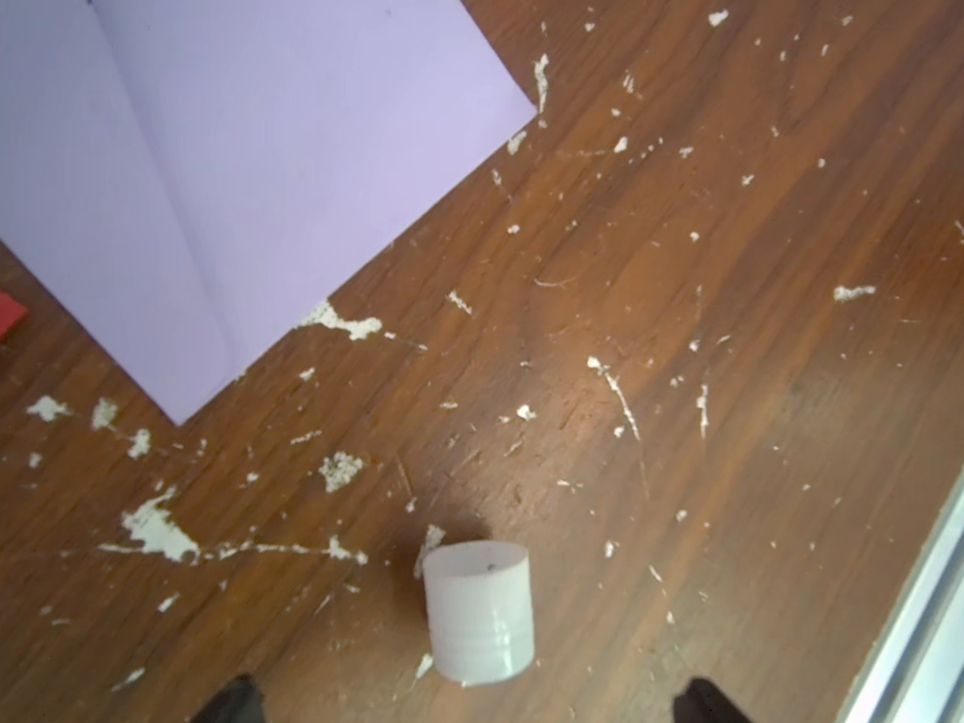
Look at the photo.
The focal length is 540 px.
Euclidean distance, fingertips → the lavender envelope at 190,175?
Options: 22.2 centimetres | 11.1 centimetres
11.1 centimetres

